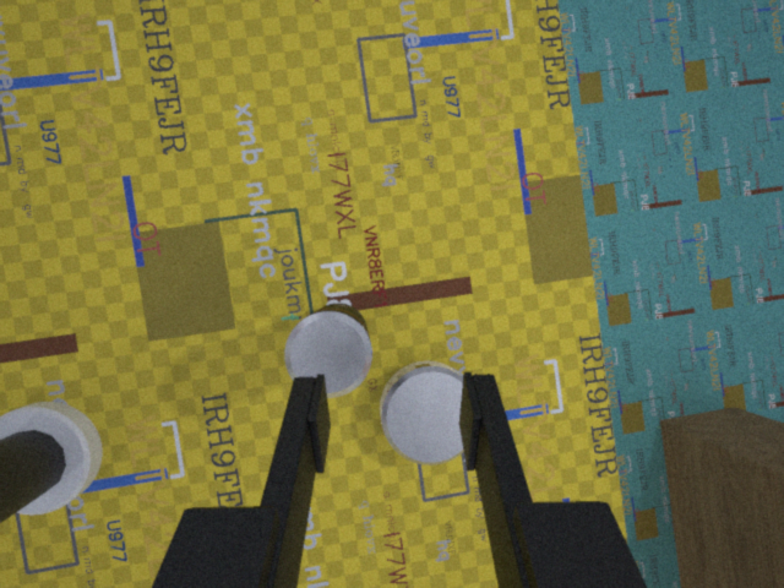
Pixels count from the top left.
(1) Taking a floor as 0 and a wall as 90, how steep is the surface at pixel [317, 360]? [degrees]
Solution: ~0 deg
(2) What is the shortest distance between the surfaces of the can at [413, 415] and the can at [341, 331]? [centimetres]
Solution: ~4 cm
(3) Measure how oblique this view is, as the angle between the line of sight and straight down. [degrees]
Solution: ~5 deg
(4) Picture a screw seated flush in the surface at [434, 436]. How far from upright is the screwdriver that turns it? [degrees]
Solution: ~0 deg
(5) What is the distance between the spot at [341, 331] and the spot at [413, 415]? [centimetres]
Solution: ~14 cm
